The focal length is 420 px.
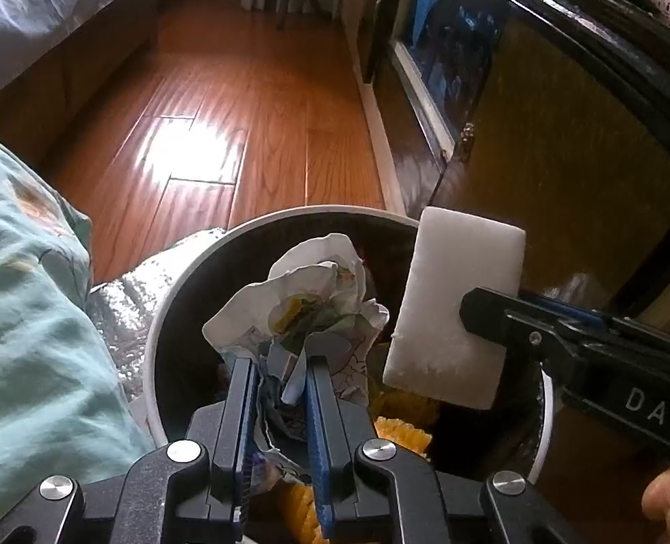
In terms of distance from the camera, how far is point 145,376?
0.528ft

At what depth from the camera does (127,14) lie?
1.088 meters

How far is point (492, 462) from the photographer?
0.206 meters

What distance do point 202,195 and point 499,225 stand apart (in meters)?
0.853

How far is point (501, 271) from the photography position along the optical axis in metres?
0.169

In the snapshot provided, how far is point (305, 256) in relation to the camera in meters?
0.132

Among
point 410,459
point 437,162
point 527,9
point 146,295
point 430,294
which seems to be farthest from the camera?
point 437,162

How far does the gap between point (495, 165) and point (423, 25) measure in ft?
1.772

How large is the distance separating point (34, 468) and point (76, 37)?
1.126 metres

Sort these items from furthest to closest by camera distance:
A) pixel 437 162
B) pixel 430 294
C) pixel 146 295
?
pixel 437 162, pixel 146 295, pixel 430 294

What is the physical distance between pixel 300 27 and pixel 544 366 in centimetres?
210.0

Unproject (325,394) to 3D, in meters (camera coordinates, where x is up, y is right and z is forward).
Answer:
(-0.030, -0.002, 0.101)

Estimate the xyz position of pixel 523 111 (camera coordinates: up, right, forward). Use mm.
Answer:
(167, 206, 397)

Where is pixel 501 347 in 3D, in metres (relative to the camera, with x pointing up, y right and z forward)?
(-0.031, 0.069, 0.163)

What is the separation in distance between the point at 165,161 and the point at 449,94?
70.1cm

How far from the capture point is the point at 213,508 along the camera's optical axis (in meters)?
0.068

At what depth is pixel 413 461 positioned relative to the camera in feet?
0.254

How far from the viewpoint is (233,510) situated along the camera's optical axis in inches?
2.74

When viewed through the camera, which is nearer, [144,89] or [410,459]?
[410,459]

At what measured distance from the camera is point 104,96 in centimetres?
113.6

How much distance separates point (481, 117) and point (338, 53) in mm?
1385

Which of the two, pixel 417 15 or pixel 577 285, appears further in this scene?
pixel 417 15

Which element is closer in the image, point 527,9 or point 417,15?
point 527,9
